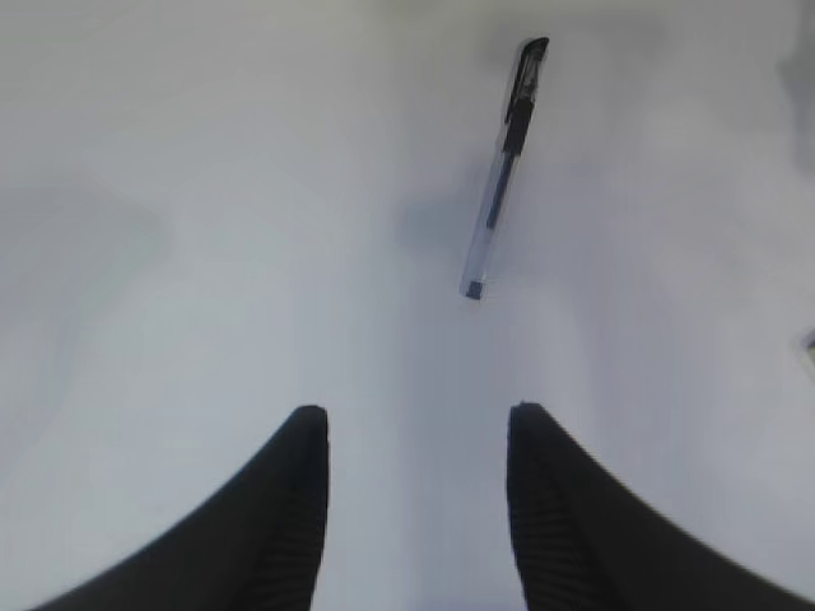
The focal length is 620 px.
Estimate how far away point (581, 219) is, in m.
0.350
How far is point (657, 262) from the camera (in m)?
0.354
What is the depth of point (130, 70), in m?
0.318
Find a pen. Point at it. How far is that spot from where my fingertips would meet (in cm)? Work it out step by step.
Where the fingertips would meet: pixel (419, 450), depth ≈ 12.0 cm
Pen: pixel (525, 88), depth ≈ 34.3 cm
Ahead = object depth − fingertip depth = 34.3 − 12.0 = 22.3 cm
Right of the fingertips ≈ 6.2 cm
Down from the fingertips ≈ -13.9 cm
Distance = √(ahead² + right² + down²) = √(22.3² + 6.2² + (-13.9)²) = 27.0 cm
